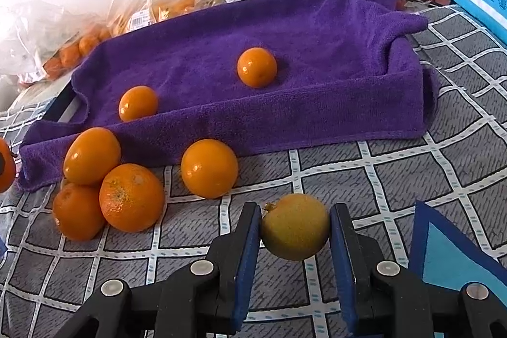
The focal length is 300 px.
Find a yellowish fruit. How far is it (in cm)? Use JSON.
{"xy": [295, 227], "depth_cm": 10.7}
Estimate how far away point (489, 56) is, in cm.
20.8
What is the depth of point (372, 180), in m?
0.159
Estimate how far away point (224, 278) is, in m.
0.074
